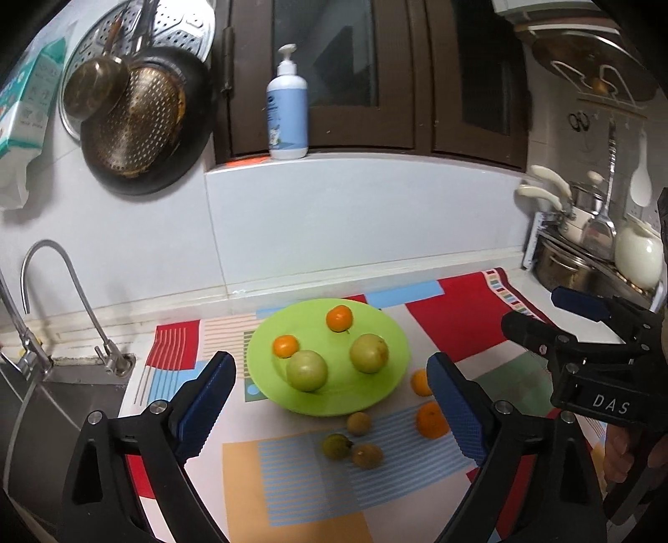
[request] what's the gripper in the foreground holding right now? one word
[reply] nothing
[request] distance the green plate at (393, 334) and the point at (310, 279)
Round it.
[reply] about 7 inches
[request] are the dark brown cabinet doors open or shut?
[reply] shut
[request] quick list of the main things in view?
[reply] A green plate with fruit, more fruit on a patterned tablecloth, a sink with faucets, hanging pans, a pump bottle, cabinets, a rack of pots and utensils, and black grippers.
